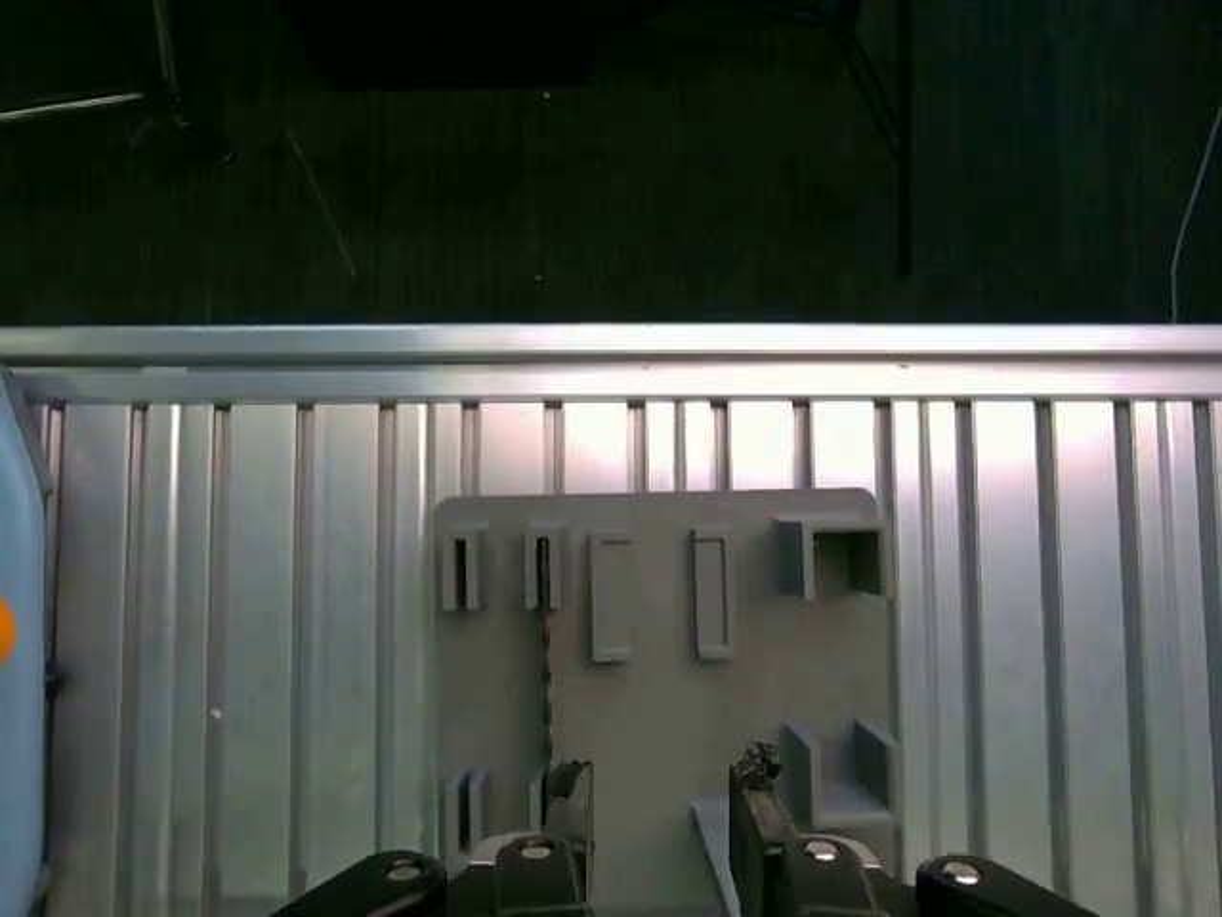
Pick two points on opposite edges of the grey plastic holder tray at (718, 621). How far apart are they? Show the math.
True size ≈ 20.9 cm
Edge pixels: (439, 705), (891, 696)
Size in pixels = √((891 − 439)² + (705 − 696)²) = 452 px
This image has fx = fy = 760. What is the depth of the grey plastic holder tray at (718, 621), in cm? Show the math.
Depth = focal length × true size ÷ size in pixels = 760 × 20.9 ÷ 452 = 35.1 cm
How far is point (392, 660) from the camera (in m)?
0.35
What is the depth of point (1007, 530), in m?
0.36
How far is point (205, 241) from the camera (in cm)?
116.7
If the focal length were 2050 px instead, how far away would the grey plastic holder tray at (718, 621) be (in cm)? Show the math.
Depth = focal length × true size ÷ size in pixels = 2050 × 20.9 ÷ 452 = 94.8 cm
